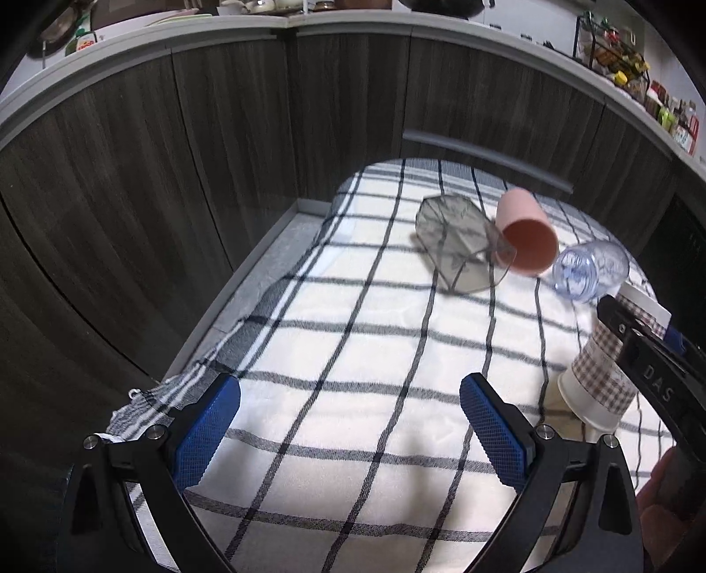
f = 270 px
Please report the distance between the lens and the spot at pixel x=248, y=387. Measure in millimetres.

Depth: 182 millimetres.

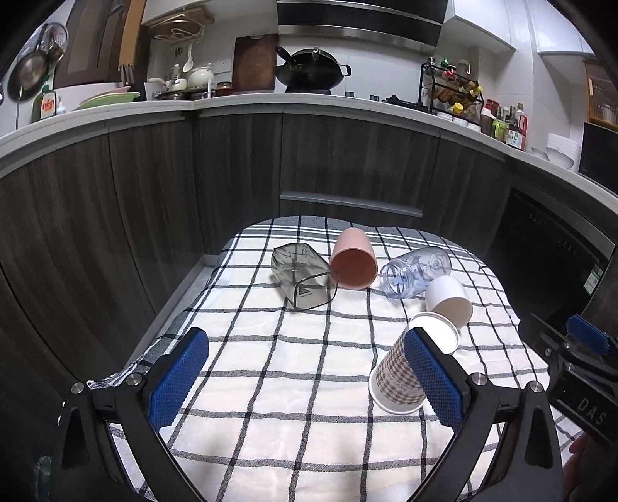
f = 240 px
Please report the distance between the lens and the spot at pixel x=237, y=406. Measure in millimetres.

Depth: 199 millimetres.

